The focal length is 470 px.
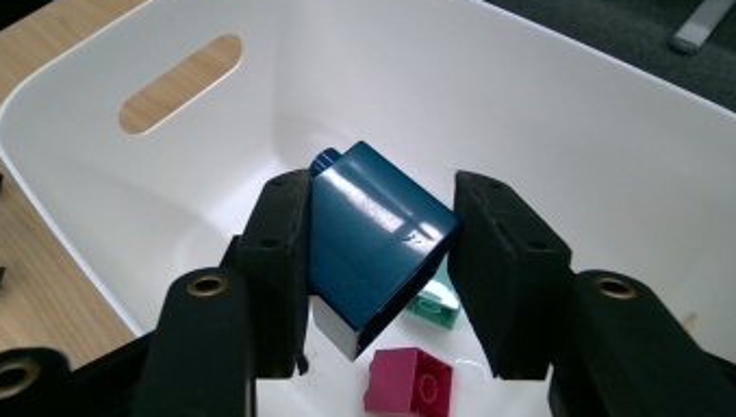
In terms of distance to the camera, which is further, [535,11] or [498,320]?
[535,11]

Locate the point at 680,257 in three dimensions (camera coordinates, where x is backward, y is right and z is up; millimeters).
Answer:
(-200, 128, -20)

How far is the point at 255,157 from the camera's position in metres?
0.329

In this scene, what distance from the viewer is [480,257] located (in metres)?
0.088

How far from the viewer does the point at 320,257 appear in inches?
3.72

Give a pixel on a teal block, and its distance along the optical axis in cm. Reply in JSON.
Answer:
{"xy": [433, 305], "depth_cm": 26.3}

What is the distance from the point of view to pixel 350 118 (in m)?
0.323

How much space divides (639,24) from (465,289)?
1552 mm

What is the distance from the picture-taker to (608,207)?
222 millimetres

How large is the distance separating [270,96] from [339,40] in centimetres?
6.5

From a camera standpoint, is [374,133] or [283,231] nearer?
[283,231]

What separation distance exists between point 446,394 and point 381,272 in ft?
0.574

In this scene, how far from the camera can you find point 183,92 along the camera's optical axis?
15.47 inches

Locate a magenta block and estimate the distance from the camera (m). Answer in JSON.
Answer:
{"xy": [411, 389], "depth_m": 0.227}

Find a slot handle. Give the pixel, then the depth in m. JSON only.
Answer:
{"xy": [181, 83], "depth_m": 0.398}

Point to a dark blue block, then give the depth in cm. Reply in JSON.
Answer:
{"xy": [378, 239], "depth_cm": 9.5}

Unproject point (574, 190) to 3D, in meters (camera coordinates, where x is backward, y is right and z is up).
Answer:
(-0.232, 0.099, 0.009)

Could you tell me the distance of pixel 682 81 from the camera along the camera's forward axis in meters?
1.232

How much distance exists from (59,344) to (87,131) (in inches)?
5.70

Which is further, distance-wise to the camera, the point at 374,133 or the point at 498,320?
the point at 374,133

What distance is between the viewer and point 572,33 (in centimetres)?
134.8
